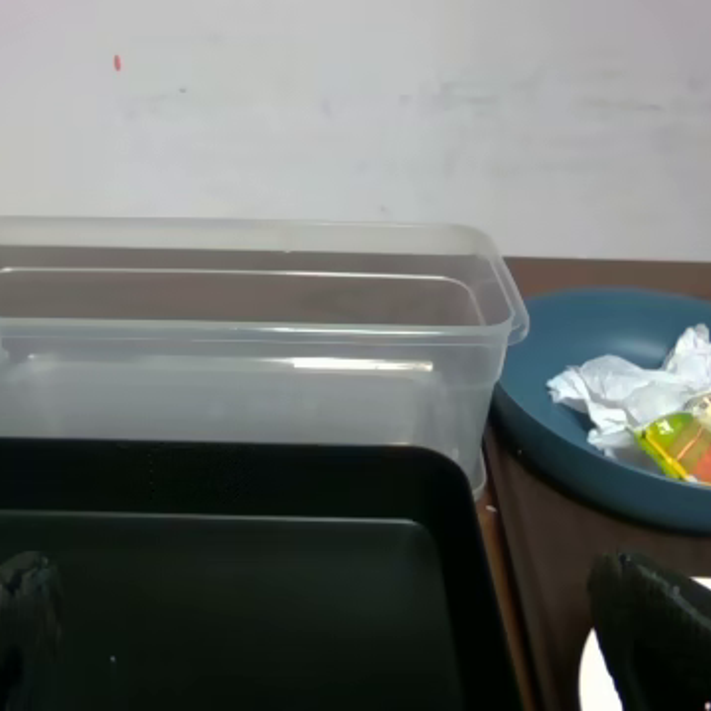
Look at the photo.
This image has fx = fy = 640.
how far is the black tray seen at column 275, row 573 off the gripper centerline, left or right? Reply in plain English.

For the fingers to line up with the black tray, the hand should shift 2.1 centimetres to the left.

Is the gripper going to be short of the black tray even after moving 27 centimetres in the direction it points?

No.

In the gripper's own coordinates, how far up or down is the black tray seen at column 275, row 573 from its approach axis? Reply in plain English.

The TCP, moving up or down in the tool frame to center on the black tray seen at column 275, row 573, needs to go 14.7 centimetres down.

